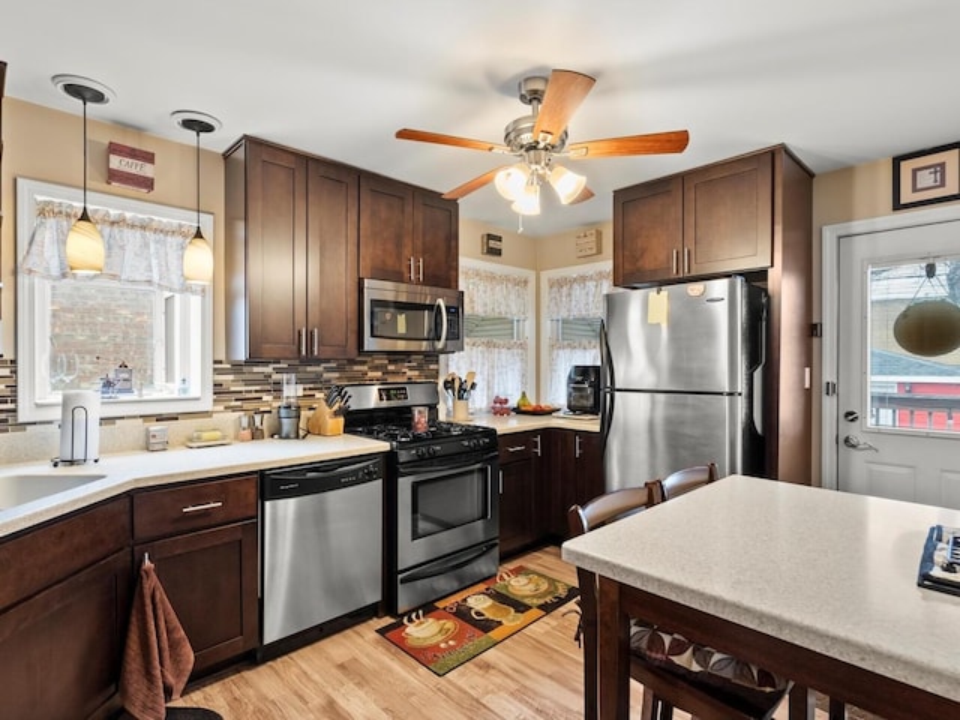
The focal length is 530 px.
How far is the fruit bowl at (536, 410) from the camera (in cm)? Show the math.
Edges: (512, 409), (560, 409)
True size ~ 36.4 cm
Size in the image = 560 - 512 = 48 px
Distance = focal length * true size / size in the image = 530 * 36.4 / 48 = 401.9 cm
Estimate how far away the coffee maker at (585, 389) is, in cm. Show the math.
Edges: (583, 364), (583, 414)
True size ~ 37.1 cm
Size in the image = 414 - 364 = 50 px
Distance = focal length * true size / size in the image = 530 * 37.1 / 50 = 393.3 cm
